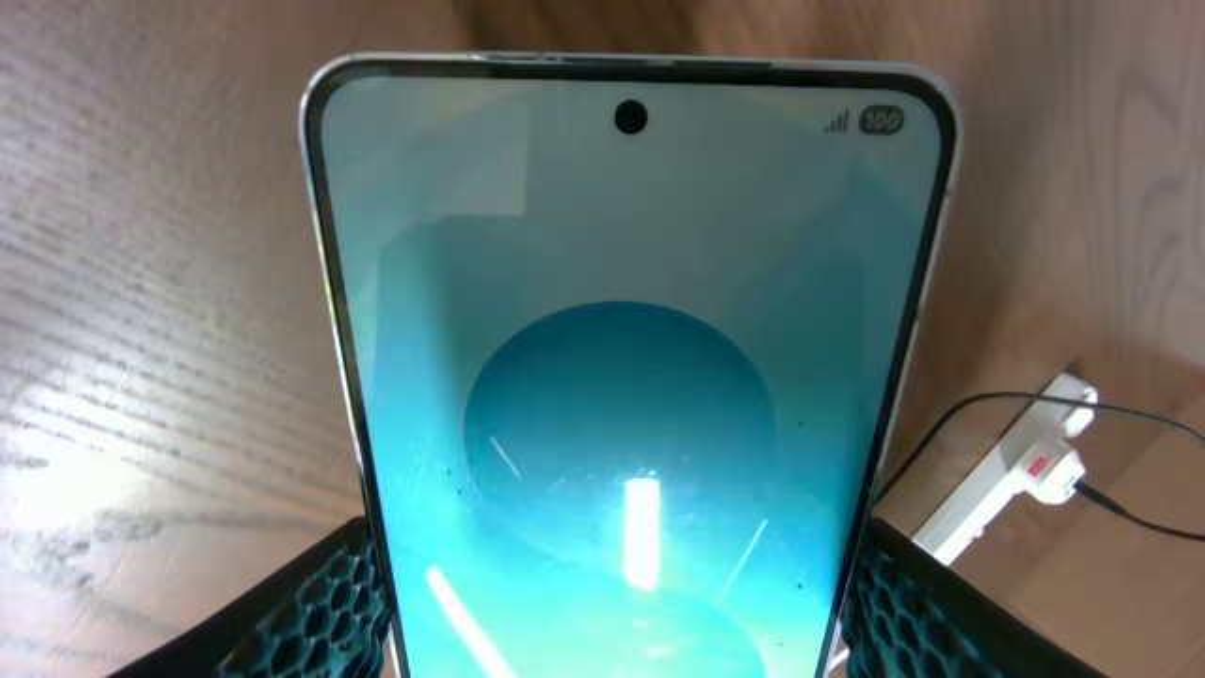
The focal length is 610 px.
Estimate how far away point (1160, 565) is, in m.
0.73
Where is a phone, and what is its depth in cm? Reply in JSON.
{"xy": [629, 228], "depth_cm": 6.8}
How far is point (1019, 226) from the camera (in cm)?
38.7
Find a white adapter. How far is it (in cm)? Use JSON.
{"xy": [1030, 464], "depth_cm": 51.2}
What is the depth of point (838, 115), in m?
0.06
